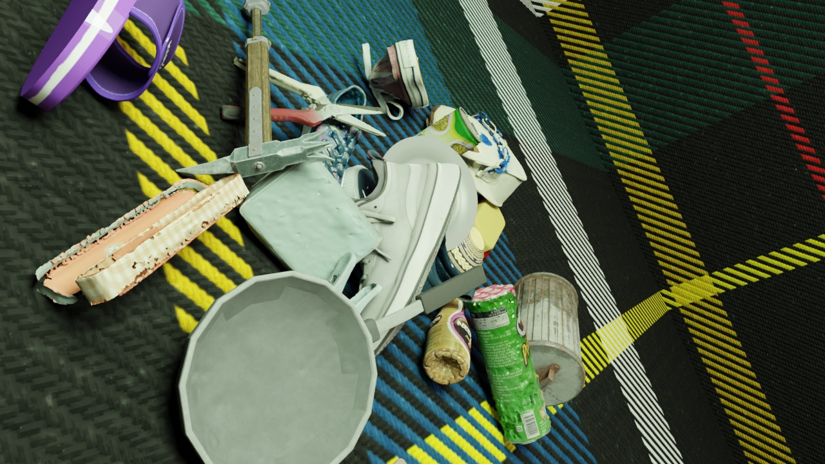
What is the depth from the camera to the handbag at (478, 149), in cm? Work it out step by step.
Opposite edges: (432, 108), (517, 188)
Actual size across the line of sight ≈ 21.5 cm
Apparent size = sqrt((517 - 432)^2 + (188 - 108)^2) = 117 px
Focal length ≈ 590 px
Distance = focal length * actual size / apparent size = 590 * 21.5 / 117 = 108.4 cm
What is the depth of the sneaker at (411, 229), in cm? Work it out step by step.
Opposite edges: (384, 159), (384, 316)
Actual size across the line of sight ≈ 20.8 cm
Apparent size = 316 - 159 = 157 px
Distance = focal length * actual size / apparent size = 590 * 20.8 / 157 = 78.2 cm
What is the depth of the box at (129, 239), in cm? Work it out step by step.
Opposite edges: (49, 298), (242, 177)
Actual size across the line of sight ≈ 18.2 cm
Apparent size = sqrt((242 - 49)^2 + (298 - 177)^2) = 228 px
Distance = focal length * actual size / apparent size = 590 * 18.2 / 228 = 47.1 cm
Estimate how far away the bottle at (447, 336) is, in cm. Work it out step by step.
Opposite edges: (451, 301), (446, 385)
Actual size across the line of sight ≈ 11.5 cm
Apparent size = sqrt((451 - 446)^2 + (385 - 301)^2) = 84 px
Distance = focal length * actual size / apparent size = 590 * 11.5 / 84 = 80.8 cm
